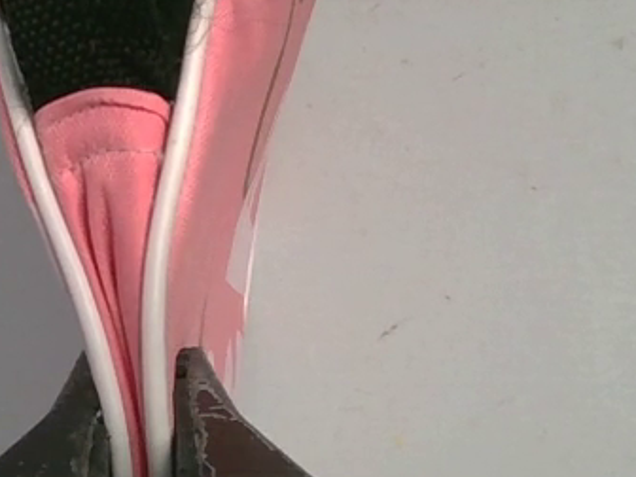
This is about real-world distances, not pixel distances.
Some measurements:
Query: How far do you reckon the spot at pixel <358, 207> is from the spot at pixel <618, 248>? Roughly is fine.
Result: approximately 94 mm
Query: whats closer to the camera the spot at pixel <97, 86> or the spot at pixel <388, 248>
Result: the spot at pixel <97, 86>
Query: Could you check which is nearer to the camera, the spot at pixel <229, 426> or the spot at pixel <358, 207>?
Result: the spot at pixel <229, 426>
